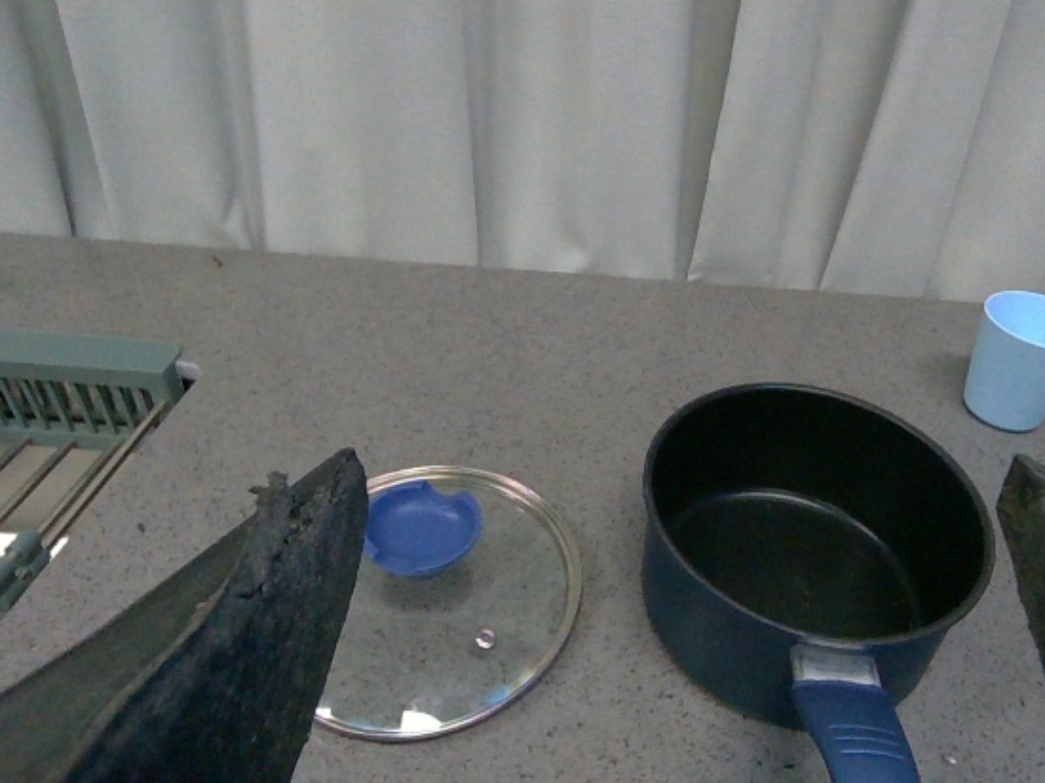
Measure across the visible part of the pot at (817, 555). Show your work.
True span ≈ 17.8 cm
Opposite edges: (748, 713), (858, 401)
Span in the image = √((858 - 748)² + (713 - 401)²) = 331 px
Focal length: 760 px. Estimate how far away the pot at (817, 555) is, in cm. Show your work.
Depth = focal length × true span / span in the image = 760 × 17.8 / 331 = 40.9 cm
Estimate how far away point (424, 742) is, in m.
0.34
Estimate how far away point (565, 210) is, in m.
0.68
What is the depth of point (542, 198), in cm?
67.8
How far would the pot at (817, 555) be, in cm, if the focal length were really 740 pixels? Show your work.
Depth = focal length × true span / span in the image = 740 × 17.8 / 331 = 39.8 cm
